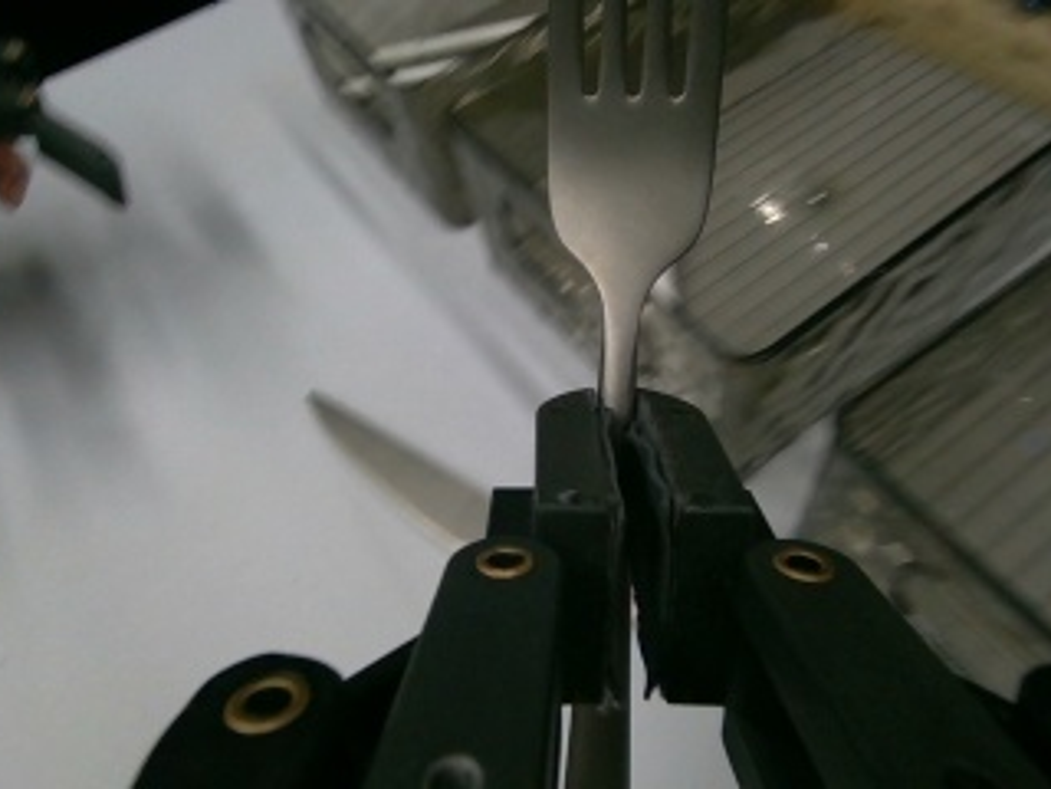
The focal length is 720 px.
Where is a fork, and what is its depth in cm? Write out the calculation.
Location: (632, 139)
Opposite edges: (553, 212), (704, 212)
Apparent span = 704 − 553 = 151 px
Actual span ≈ 1.8 cm
Depth = focal length × actual span ÷ apparent span = 720 × 1.8 ÷ 151 = 8.6 cm
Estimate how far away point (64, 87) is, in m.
0.453
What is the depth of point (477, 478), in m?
0.258
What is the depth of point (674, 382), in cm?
22.1
